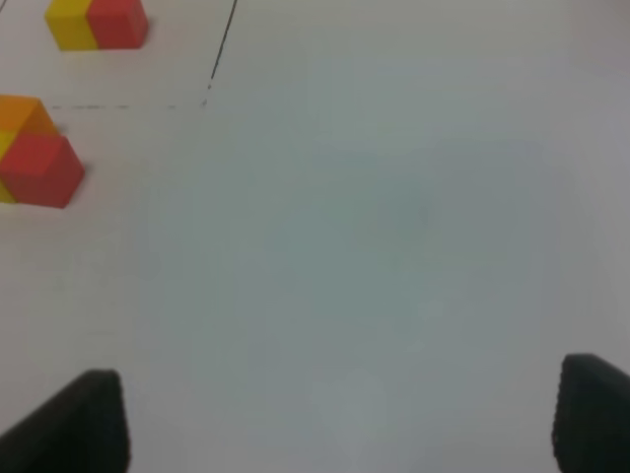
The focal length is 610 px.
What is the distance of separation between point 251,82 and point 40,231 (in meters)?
0.224

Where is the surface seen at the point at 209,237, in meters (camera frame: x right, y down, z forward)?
(-0.078, 0.000, 0.450)

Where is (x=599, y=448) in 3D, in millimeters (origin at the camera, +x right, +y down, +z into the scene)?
(48, 35, 104)

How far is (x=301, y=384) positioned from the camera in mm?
373

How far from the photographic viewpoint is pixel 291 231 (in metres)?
0.448

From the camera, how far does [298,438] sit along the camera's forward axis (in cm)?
35.2

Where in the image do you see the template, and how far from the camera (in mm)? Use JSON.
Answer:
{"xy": [98, 17], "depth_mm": 564}

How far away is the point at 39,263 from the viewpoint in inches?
17.52

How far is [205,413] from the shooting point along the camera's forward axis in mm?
365

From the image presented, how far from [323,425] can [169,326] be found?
12.3 centimetres

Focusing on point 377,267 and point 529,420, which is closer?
point 529,420

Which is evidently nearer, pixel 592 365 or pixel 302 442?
pixel 592 365

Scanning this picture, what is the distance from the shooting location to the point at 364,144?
500mm

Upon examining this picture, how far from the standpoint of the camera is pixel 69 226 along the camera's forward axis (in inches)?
18.30

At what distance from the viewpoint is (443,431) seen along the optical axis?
34.9cm

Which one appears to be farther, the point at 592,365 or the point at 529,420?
the point at 529,420

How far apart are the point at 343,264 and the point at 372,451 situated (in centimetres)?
13.1

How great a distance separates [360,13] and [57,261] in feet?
1.233
